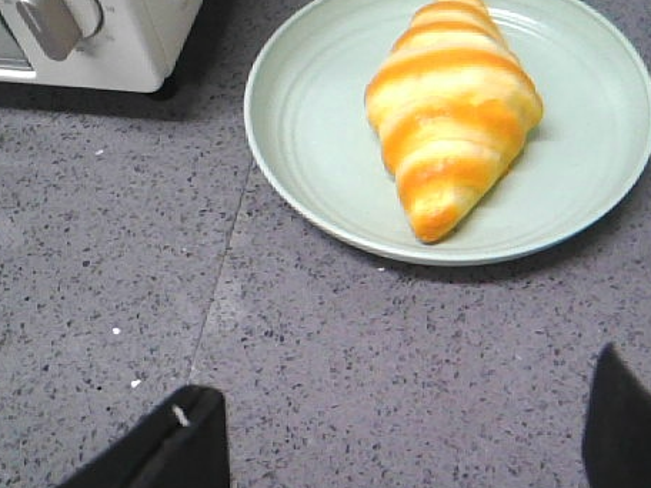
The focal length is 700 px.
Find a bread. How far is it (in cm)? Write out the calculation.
Pixel: (451, 99)
Endpoints: (382, 151), (521, 66)
Size in pixels = √((521 − 382)² + (151 − 66)²) = 163 px
Real size ≈ 7.4 cm
Distance from the camera = focal length × real size ÷ size in pixels = 700 × 7.4 ÷ 163 = 31.8 cm
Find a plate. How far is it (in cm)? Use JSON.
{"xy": [314, 147], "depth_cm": 35.3}
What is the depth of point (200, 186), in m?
0.35
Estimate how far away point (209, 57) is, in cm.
40.1
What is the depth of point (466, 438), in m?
0.27
